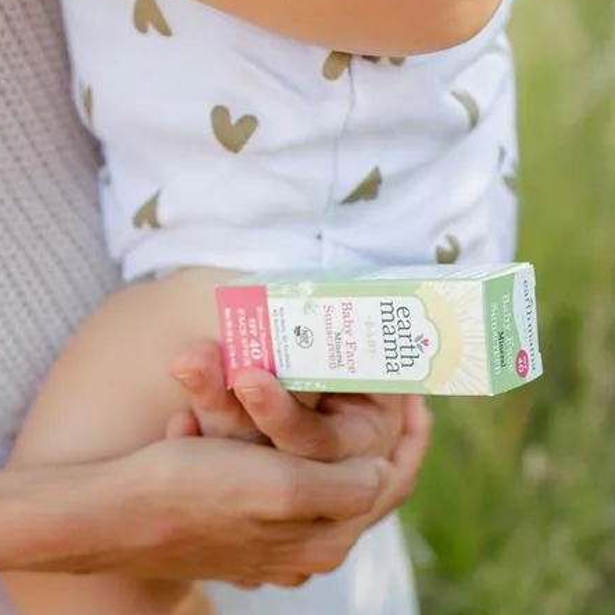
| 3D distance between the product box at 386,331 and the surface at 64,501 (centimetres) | 13.9 |
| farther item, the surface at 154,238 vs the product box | surface at 154,238 |
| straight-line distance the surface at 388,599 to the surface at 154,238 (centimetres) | 27.2 |
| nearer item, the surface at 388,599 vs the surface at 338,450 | surface at 338,450 |
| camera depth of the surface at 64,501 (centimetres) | 74.1 |
